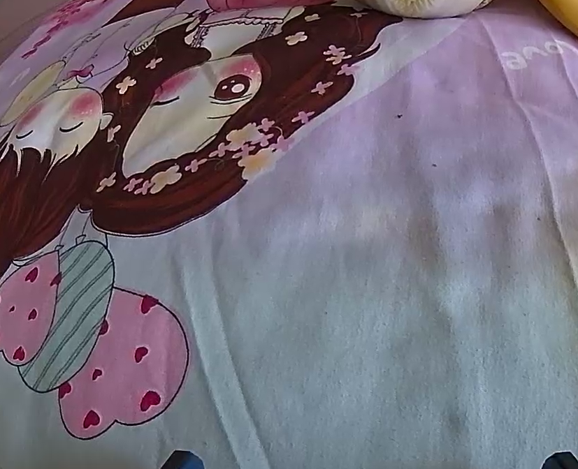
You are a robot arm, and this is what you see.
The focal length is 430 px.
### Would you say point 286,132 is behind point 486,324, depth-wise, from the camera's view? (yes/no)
Yes

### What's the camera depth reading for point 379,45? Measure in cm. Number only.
22.4

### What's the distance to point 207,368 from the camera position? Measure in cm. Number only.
14.8

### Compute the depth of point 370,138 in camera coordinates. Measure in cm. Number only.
18.7

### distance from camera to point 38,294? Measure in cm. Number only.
19.4

